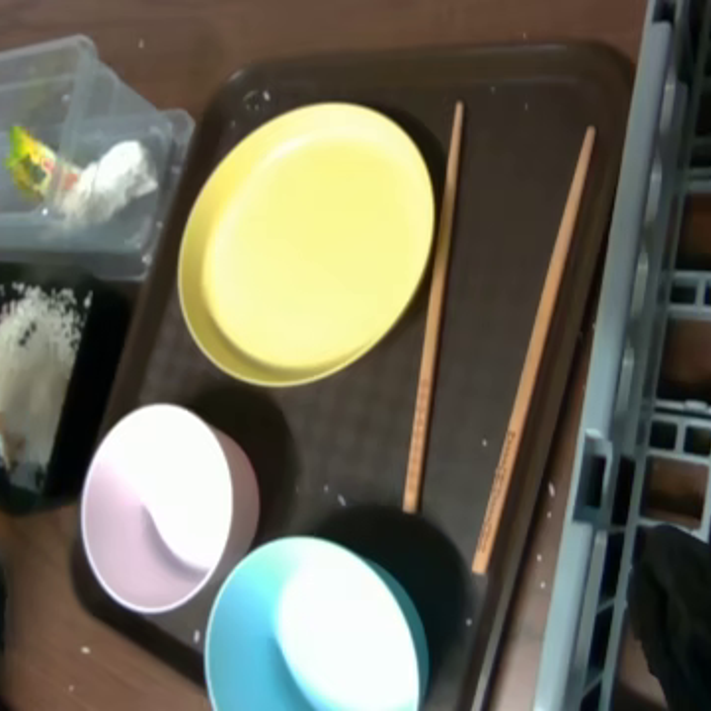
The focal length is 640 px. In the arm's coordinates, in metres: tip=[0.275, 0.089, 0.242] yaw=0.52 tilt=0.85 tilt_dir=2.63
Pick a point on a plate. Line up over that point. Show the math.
Plate: at (305, 237)
Spot straight below the gripper: (577, 550)
Offset right in the image: about -0.146 m
Offset up in the image: about 0.191 m
Image right, in the arm's axes = (cos(yaw), sin(yaw)) = (cos(0.52), sin(0.52)) = (0.868, 0.497)
Image up, in the arm's axes = (-sin(yaw), cos(yaw)) = (-0.497, 0.868)
Move = offset right * image right + offset up * image up = -0.146 * (0.868, 0.497) + 0.191 * (-0.497, 0.868) = (-0.222, 0.093) m
Target = tip + move = (0.275, 0.089) + (-0.222, 0.093) = (0.053, 0.182) m
Length of the move = sqrt((-0.222)^2 + 0.093^2) = 0.241 m
Lined up already (within 0.02 m)? 0.241 >= 0.02, so no
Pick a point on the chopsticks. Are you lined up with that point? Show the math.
Chopsticks: at (433, 318)
Spot straight below the gripper: (577, 550)
Offset right in the image: about -0.063 m
Offset up in the image: about 0.122 m
Image right, in the arm's axes = (cos(yaw), sin(yaw)) = (cos(0.52), sin(0.52)) = (0.868, 0.497)
Image up, in the arm's axes = (-sin(yaw), cos(yaw)) = (-0.497, 0.868)
Move = offset right * image right + offset up * image up = -0.063 * (0.868, 0.497) + 0.122 * (-0.497, 0.868) = (-0.115, 0.075) m
Target = tip + move = (0.275, 0.089) + (-0.115, 0.075) = (0.160, 0.164) m
Length of the move = sqrt((-0.115)^2 + 0.075^2) = 0.137 m
Lined up (within 0.02 m)? 0.137 >= 0.02, so no
